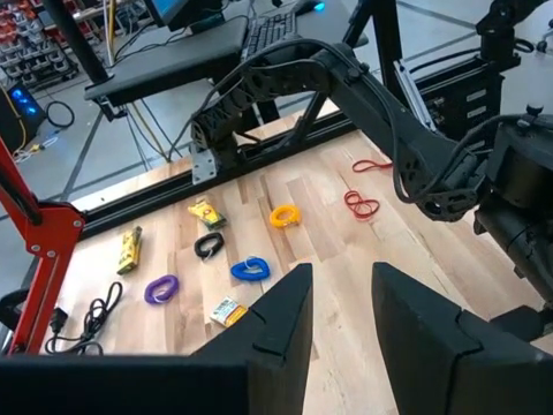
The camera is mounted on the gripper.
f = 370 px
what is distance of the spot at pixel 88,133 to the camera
420.4 centimeters
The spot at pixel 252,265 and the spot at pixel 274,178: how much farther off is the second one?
17.0 centimeters
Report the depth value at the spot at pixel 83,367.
3.6 centimeters
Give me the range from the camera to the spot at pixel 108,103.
110.8 centimeters
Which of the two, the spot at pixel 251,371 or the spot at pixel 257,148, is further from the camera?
the spot at pixel 257,148
